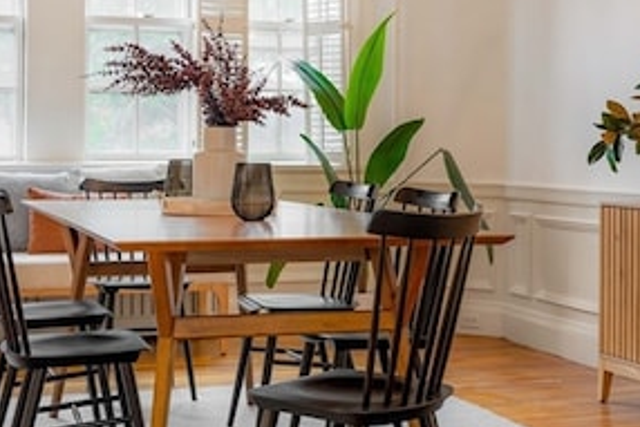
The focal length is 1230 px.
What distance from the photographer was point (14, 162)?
686 cm

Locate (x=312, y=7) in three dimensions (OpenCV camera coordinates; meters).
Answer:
(-0.05, -1.23, 7.32)

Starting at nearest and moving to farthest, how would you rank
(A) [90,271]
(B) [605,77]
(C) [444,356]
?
(C) [444,356] → (A) [90,271] → (B) [605,77]

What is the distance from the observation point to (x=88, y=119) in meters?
7.04

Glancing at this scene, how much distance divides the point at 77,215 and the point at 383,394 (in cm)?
143

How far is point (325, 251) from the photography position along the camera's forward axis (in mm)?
3125

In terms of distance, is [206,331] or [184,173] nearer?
[206,331]

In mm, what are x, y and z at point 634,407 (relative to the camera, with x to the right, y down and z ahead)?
(1287, 796, 5017)

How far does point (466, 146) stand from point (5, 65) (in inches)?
104

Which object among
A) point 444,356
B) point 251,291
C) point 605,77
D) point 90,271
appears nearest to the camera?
point 444,356

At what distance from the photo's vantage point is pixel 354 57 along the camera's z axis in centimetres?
729

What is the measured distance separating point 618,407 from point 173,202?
6.93 ft

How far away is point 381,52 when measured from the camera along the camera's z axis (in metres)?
6.72

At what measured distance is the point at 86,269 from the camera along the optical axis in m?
4.56

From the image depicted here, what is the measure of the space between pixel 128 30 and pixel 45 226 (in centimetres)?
134

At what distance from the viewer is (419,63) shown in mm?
7105

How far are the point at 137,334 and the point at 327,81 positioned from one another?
120 inches

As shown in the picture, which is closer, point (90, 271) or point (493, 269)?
point (90, 271)

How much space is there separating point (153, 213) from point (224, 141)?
0.38 m

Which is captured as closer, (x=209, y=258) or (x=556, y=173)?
(x=209, y=258)

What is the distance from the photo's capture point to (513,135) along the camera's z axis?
22.5 feet

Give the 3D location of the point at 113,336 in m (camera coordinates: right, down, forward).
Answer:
(-0.60, 0.36, 3.62)

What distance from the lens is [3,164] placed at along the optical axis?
677 cm
